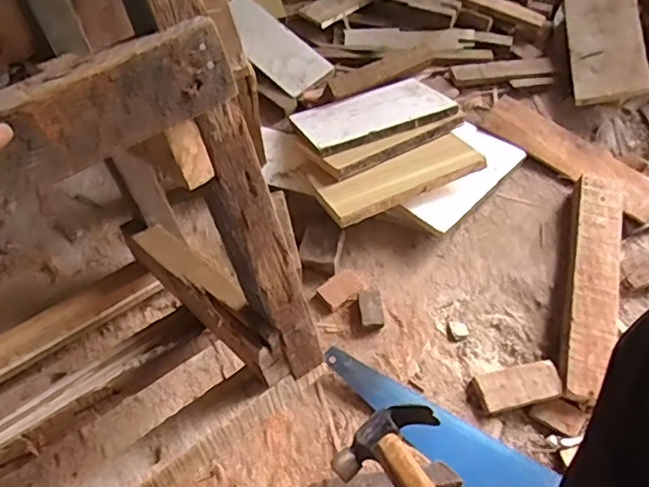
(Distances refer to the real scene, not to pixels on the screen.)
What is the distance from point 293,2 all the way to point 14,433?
0.99 meters

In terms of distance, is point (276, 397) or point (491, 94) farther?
point (491, 94)

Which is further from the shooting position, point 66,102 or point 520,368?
point 520,368

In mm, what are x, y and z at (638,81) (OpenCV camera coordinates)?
(564, -292, 1083)

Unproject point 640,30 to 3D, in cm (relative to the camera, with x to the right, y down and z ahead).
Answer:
(58.1, -39.3, 111.1)

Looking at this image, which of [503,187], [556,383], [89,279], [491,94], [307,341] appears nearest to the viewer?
[307,341]

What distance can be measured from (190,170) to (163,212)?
0.37m

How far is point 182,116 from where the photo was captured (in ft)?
1.35

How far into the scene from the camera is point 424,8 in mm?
1180

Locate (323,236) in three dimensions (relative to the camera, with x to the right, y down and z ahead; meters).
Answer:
(-0.001, -0.010, 0.891)

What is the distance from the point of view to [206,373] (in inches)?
31.34

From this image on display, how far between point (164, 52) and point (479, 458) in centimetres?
62.2

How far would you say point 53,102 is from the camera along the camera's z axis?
14.15 inches

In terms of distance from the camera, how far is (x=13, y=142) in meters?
0.35

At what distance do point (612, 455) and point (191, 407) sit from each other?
14.91 inches

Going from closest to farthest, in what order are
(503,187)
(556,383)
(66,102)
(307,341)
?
(66,102) → (307,341) → (556,383) → (503,187)

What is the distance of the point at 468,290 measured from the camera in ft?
2.89

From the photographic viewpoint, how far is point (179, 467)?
55.1 cm

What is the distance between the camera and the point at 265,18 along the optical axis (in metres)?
1.14

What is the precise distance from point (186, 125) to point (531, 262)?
63.9cm

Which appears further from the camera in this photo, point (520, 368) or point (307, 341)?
point (520, 368)

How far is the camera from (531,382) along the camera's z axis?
0.79 meters

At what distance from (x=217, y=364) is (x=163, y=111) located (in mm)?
471
